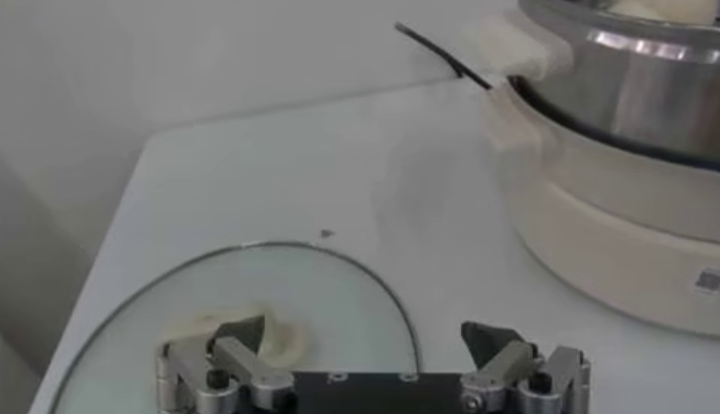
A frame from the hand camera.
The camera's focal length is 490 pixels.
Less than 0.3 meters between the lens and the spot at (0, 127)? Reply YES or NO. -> NO
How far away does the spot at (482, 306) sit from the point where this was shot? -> Depth: 0.406 meters.
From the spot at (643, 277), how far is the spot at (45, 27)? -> Around 0.683 meters, point to point.
